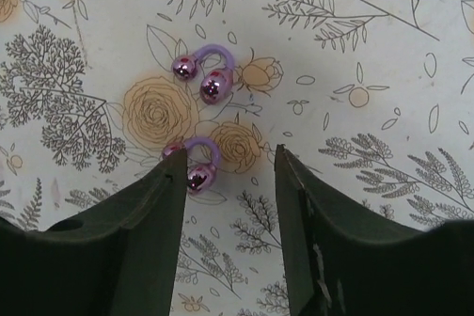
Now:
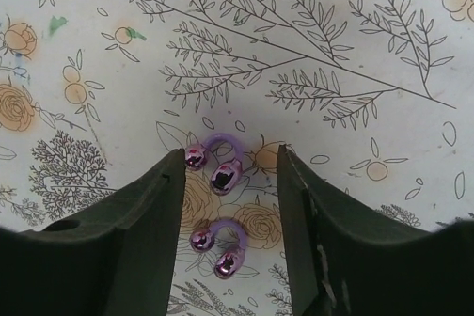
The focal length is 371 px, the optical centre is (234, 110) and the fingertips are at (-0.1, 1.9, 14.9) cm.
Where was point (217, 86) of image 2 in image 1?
out of view
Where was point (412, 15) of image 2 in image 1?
out of view
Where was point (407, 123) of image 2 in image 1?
[393, 51]
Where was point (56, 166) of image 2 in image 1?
[30, 65]
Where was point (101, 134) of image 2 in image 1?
[86, 34]
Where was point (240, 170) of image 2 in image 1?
[225, 85]
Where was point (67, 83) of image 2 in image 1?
out of view
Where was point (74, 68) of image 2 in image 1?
out of view
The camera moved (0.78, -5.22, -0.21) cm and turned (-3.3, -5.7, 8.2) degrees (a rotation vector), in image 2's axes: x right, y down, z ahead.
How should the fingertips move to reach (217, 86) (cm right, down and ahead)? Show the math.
Match in image 1: out of view, so can't triangulate
Depth by eye ≈ 17.0 cm
Right of the camera = (x - centre x) * depth / focal length = (217 - 234) * 17.0 / 371 = -0.8 cm
Down from the camera = (y - centre y) * depth / focal length = (86 - 110) * 17.0 / 371 = -1.1 cm
Offset = (right, down, depth) - fingertips = (-0.8, -1.1, 17.0) - (-0.1, 1.9, 14.9) = (-0.7, -3.0, 2.1) cm
Would closing now pinch that exact spot? no
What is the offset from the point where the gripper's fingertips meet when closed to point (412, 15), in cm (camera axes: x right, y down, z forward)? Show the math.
Match in image 1: out of view, so can't triangulate
Depth by eye ≈ 14.4 cm
Right of the camera = (x - centre x) * depth / focal length = (412 - 234) * 14.4 / 371 = 6.9 cm
Down from the camera = (y - centre y) * depth / focal length = (15 - 110) * 14.4 / 371 = -3.7 cm
Offset = (right, down, depth) - fingertips = (6.9, -3.7, 14.4) - (-0.1, 1.9, 14.9) = (7.0, -5.6, -0.5) cm
Would closing now pinch that exact spot? no
